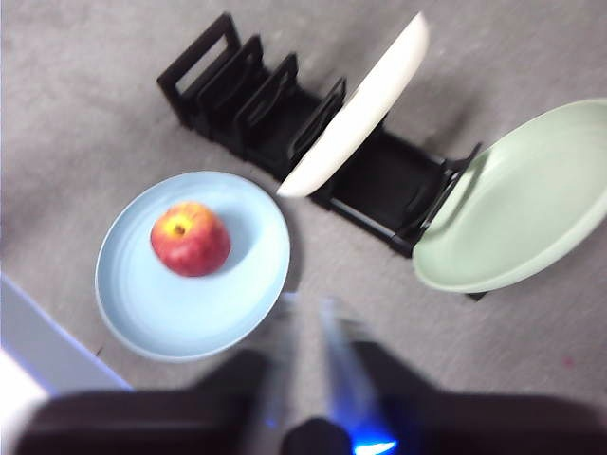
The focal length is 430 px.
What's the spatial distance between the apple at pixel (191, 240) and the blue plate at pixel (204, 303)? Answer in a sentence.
It comes to 7.8 centimeters.
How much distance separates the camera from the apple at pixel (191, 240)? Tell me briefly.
About 39.2 centimeters.
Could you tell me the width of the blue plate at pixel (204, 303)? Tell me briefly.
Somewhere near 20.3 centimeters.
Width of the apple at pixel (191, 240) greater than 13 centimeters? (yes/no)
no
